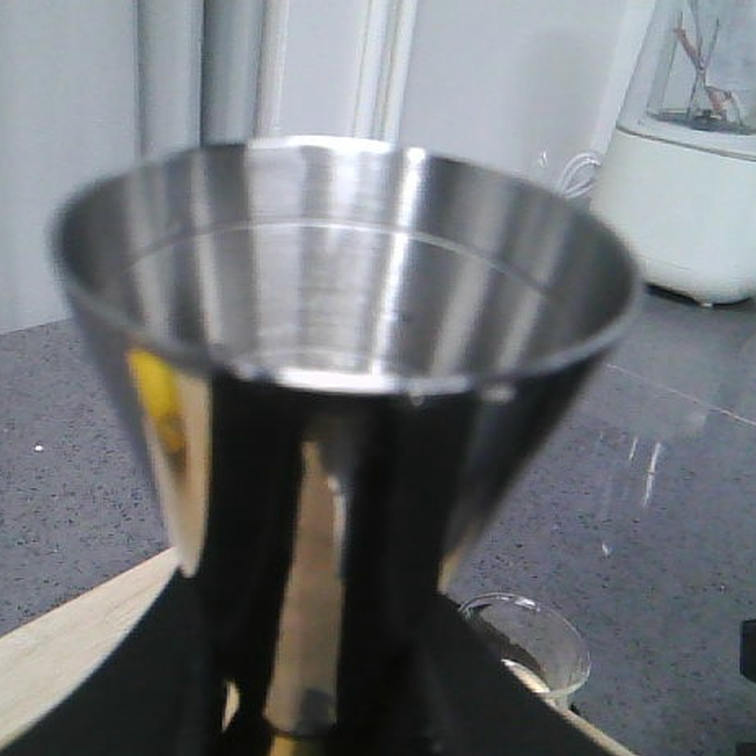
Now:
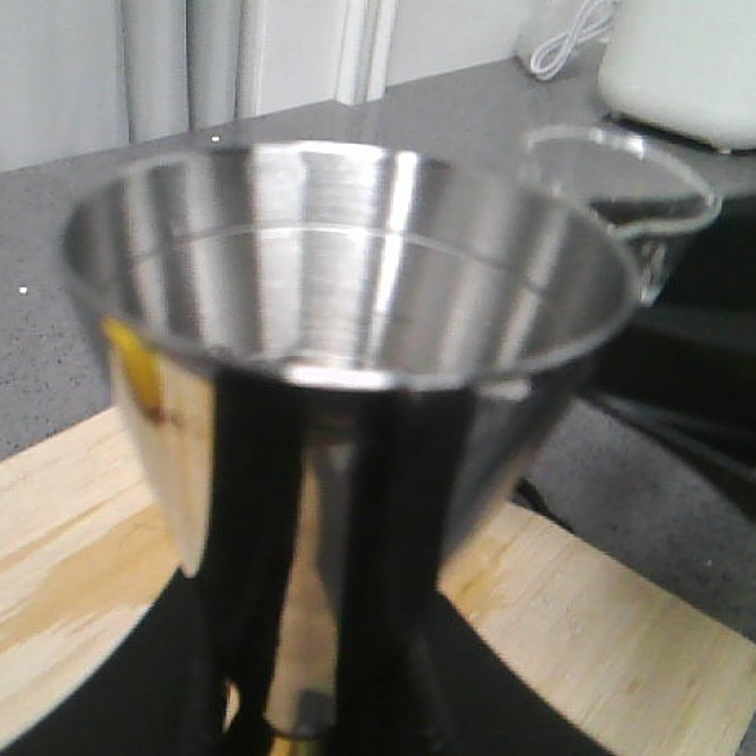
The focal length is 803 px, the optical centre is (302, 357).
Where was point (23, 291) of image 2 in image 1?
[39, 449]
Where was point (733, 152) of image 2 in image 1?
[715, 305]
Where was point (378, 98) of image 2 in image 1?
hidden
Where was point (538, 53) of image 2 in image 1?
hidden
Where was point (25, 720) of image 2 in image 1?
out of view
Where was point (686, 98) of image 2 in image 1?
[666, 255]
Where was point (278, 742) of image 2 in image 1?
moved
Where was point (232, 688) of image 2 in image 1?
moved
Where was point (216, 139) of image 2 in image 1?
hidden
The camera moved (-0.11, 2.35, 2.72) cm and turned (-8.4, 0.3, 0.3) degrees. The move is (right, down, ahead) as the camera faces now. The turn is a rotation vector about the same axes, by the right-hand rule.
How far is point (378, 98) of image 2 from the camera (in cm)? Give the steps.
Match in image 1: hidden, so can't triangulate
Depth by eye ≈ 87.5 cm
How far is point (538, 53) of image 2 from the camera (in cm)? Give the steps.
Match in image 1: hidden, so can't triangulate
Depth by eye ≈ 99.9 cm
